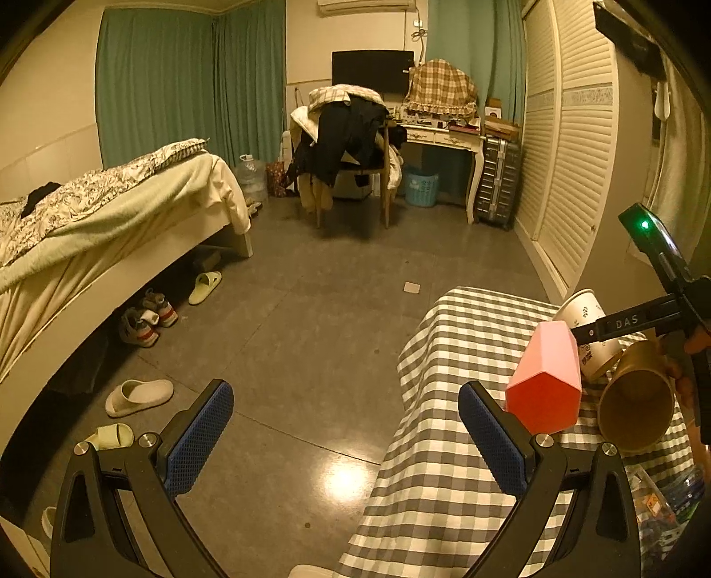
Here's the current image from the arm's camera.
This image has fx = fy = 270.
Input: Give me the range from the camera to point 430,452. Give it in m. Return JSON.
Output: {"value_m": 0.167}
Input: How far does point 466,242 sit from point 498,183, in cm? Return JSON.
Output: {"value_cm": 59.2}
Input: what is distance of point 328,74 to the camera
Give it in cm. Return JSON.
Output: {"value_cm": 189.4}
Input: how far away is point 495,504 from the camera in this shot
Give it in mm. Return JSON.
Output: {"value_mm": 127}
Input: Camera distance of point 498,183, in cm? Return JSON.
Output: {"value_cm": 165.3}
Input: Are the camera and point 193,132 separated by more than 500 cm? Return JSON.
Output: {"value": false}
